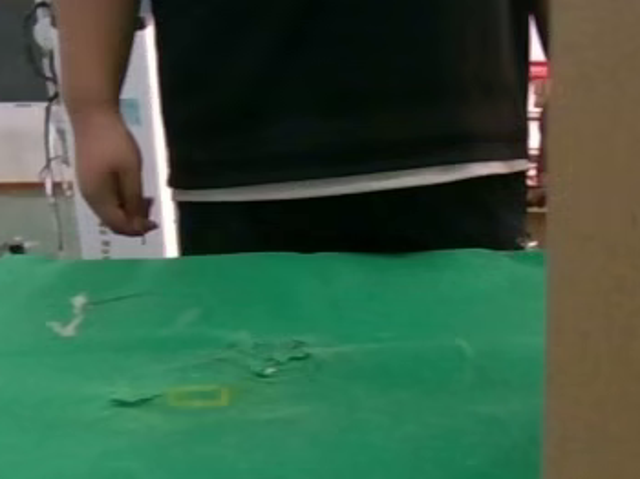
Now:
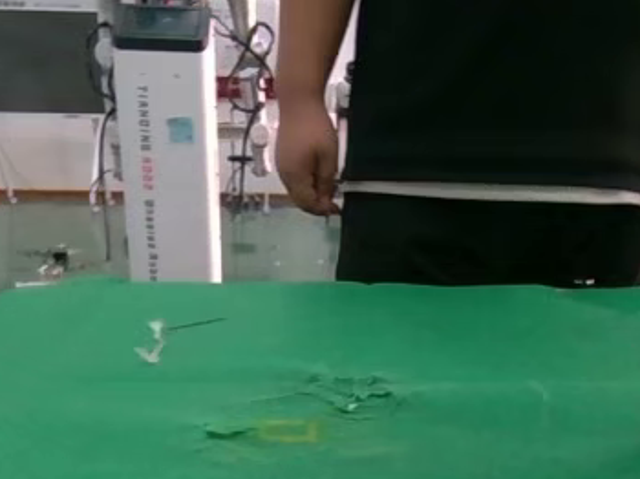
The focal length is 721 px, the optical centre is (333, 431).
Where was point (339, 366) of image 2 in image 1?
[262, 332]
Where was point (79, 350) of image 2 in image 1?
out of view
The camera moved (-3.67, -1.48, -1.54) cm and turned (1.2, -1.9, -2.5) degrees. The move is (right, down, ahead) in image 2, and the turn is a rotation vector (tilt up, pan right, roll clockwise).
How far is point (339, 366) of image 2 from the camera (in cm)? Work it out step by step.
Match in image 1: (262, 332)
Lens distortion: small
Without the rotation = (262, 332) rotated by (-1.2, 1.9, 2.5) degrees = (290, 345)
Disparity in x = 290 - 339 = -49 px
Pixels from centre = 290 - 333 = -43 px
Depth = (focal length × move right - pixels from centre × move ahead) / disparity = (721 × (-3.67) - (-43) × (-1.54)) / (-49) = (-2646.07 - 66.22) / (-49) = -2712.29 / (-49) = 55.4 cm
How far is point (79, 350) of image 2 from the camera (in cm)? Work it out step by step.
Match in image 1: out of view, so can't triangulate
Estimated depth ≈ 58.1 cm
